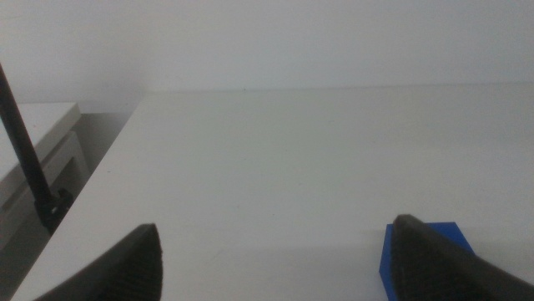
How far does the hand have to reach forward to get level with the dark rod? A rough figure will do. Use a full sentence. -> The gripper's remaining advance to be level with the dark rod is 283 millimeters.
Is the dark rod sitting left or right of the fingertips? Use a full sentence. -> With respect to the fingers, the dark rod is located on the left.
